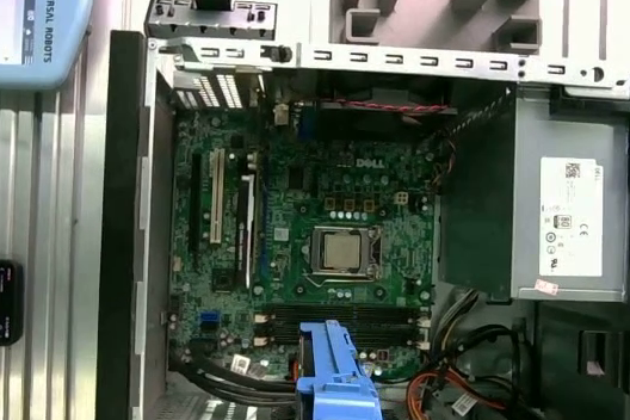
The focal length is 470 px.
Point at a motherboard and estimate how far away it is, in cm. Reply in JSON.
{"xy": [303, 223], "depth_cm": 44.0}
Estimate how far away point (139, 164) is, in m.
0.28
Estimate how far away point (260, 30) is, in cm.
32.3
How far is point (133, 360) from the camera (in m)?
0.28
